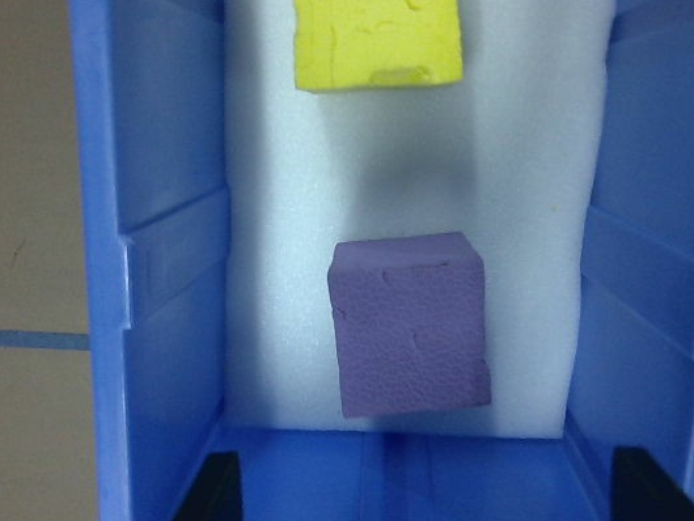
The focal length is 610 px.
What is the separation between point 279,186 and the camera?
0.286 m

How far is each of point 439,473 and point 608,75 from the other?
0.196 metres

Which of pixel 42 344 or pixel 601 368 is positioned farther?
pixel 42 344

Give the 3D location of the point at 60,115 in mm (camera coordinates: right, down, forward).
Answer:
(-145, -73, 312)

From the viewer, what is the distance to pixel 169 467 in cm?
25.0

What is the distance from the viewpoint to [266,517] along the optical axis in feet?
0.842

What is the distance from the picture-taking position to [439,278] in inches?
8.99

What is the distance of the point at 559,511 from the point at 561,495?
0.010m

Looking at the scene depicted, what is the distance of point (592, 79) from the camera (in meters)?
0.260

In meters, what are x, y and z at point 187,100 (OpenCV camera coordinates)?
(-0.062, -0.063, 0.239)

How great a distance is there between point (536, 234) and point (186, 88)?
0.547 ft

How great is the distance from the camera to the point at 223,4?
267mm

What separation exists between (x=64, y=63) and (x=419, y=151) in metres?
0.183

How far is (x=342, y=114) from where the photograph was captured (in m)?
0.274

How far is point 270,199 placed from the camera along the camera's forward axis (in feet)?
0.947

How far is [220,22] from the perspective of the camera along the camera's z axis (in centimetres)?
26.5

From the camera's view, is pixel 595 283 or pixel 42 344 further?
pixel 42 344

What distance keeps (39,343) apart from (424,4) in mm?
271

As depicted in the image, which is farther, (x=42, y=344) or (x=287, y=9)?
(x=42, y=344)

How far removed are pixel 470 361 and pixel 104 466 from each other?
13.7 centimetres

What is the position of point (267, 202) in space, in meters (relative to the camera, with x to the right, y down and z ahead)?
(-0.037, -0.028, 0.289)
